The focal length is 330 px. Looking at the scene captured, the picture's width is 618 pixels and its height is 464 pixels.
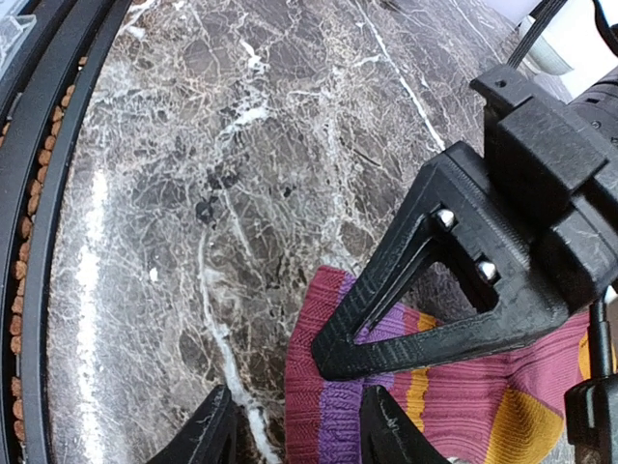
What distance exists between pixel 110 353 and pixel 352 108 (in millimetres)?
173

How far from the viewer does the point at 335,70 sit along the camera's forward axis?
0.194m

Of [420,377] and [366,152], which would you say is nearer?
[420,377]

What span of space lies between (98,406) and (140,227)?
2.71 inches

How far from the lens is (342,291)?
0.419 feet

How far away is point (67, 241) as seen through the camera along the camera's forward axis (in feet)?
0.345

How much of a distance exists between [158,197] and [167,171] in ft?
0.042

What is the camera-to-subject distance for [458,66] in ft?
0.880

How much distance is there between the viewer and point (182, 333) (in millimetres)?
110

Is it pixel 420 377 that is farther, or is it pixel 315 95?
pixel 315 95

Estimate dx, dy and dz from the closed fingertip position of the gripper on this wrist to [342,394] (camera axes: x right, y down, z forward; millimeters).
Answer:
(14, 4, 10)

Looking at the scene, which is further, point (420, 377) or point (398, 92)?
point (398, 92)

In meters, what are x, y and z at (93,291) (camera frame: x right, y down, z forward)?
(-0.075, 0.021, 0.103)

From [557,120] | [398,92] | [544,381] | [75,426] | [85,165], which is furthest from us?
[398,92]

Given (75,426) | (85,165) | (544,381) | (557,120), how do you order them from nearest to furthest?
(557,120), (75,426), (85,165), (544,381)

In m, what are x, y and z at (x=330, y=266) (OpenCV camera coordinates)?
(0.013, 0.014, 0.136)

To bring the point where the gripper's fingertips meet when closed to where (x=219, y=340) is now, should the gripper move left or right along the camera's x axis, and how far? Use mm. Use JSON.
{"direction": "left", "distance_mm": 30}

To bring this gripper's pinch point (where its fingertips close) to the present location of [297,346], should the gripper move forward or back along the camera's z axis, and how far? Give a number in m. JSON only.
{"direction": "forward", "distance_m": 0.022}

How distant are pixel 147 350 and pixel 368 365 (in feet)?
0.248

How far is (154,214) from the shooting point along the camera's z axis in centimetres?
12.2

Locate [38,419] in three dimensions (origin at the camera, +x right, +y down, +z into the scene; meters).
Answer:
(-0.092, 0.065, 0.078)

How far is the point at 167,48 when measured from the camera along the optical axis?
0.155 m

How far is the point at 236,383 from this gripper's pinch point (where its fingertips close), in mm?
29

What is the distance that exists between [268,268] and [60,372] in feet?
0.297

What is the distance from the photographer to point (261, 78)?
16.9 centimetres

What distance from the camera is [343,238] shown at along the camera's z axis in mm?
148
